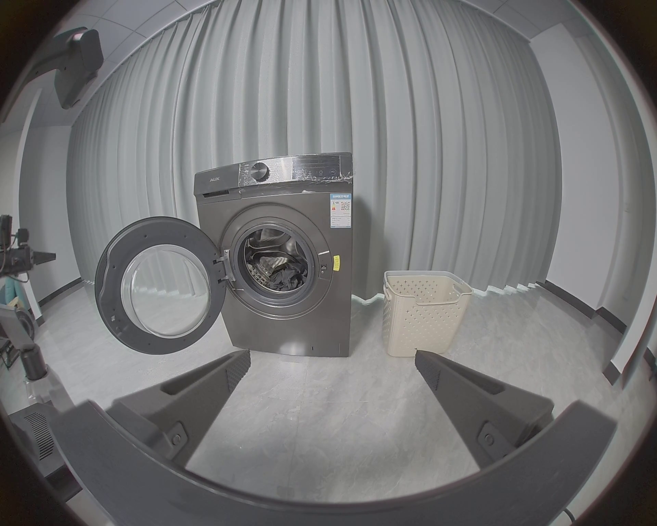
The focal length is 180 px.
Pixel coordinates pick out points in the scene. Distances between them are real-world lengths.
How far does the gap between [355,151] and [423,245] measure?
754 millimetres

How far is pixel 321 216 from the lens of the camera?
56.3 cm

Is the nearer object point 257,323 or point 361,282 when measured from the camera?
point 257,323

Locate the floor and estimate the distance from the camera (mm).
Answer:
[328,410], 533 mm

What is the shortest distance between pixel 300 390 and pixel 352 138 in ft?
4.411

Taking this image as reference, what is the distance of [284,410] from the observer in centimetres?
53.0

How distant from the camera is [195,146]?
3.031 ft

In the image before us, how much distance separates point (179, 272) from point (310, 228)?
138.9 cm

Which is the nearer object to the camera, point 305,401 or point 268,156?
point 305,401

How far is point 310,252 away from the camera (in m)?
0.612

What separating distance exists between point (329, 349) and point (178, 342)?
607 millimetres

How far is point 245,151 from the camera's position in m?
0.949

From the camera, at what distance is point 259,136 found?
952mm

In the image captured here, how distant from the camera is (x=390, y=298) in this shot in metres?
0.718

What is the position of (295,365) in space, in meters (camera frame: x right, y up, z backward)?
(-0.150, -0.470, -0.743)

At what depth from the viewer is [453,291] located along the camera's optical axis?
77.8cm

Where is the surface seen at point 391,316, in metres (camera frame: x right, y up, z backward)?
(0.271, -0.229, -0.715)

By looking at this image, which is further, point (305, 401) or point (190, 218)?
point (190, 218)
